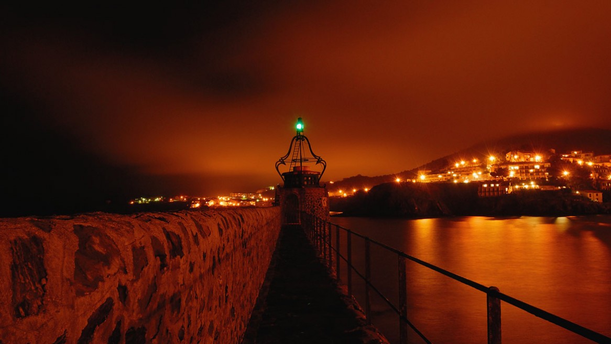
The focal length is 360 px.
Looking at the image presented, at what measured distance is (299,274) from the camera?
755 cm

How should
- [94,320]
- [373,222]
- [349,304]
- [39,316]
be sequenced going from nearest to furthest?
[39,316] < [94,320] < [349,304] < [373,222]

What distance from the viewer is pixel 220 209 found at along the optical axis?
4.95m

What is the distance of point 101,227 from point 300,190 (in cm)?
2169

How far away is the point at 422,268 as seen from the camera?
27156 mm

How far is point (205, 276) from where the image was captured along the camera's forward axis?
253 centimetres

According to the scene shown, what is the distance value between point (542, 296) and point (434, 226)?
4367cm

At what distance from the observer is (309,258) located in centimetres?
951

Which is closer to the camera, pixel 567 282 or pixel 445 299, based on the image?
pixel 445 299

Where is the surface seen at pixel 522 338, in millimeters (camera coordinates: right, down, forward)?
(8717, 6693, 14375)

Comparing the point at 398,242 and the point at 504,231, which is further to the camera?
the point at 504,231

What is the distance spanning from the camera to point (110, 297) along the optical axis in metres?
1.30

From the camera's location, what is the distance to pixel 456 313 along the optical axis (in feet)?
56.1

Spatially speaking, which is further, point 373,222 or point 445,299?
point 373,222

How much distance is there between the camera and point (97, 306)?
1208 millimetres

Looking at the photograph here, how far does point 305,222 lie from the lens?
1869 centimetres

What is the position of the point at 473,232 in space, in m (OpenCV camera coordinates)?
(26.34, 9.46, 55.88)

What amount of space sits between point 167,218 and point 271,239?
7503mm

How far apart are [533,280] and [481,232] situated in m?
31.6

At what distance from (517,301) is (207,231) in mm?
1965

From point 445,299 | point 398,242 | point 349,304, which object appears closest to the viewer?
point 349,304

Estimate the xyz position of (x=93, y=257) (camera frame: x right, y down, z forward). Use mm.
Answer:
(-729, 295, 1229)

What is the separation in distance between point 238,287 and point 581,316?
21.6 metres
